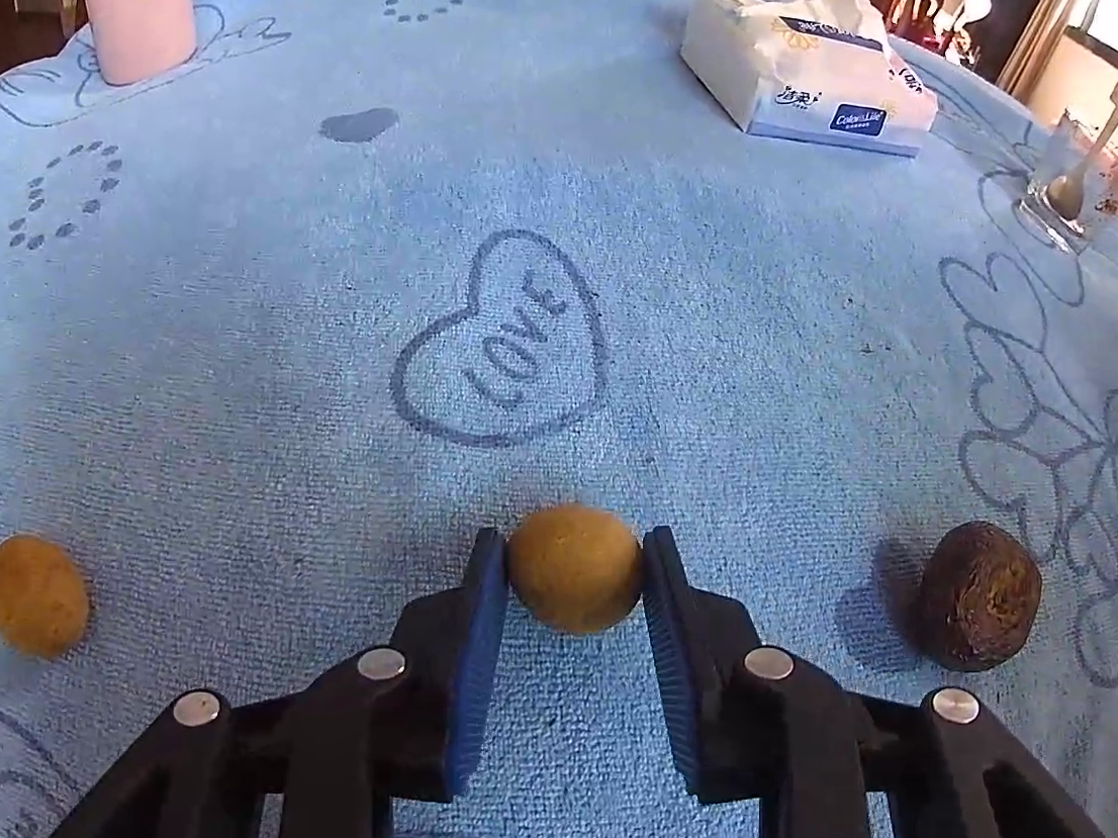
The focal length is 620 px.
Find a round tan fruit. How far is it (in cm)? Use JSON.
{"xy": [576, 567], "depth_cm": 11.3}
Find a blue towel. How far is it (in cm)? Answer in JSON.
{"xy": [379, 247], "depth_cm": 18.6}
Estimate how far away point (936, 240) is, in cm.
24.6
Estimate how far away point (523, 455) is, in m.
0.151
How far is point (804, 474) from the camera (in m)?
0.161
